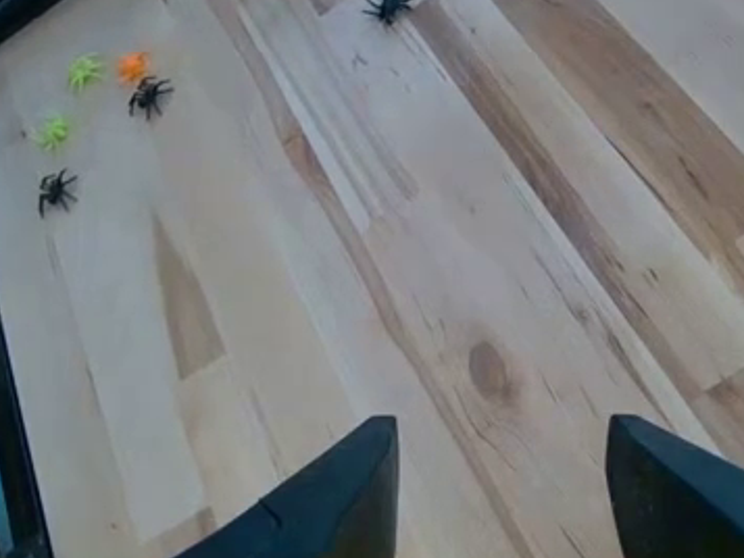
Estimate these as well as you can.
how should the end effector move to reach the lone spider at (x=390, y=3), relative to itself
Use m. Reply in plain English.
Looks like 0.047m left, 0.096m up and 0.359m forward.
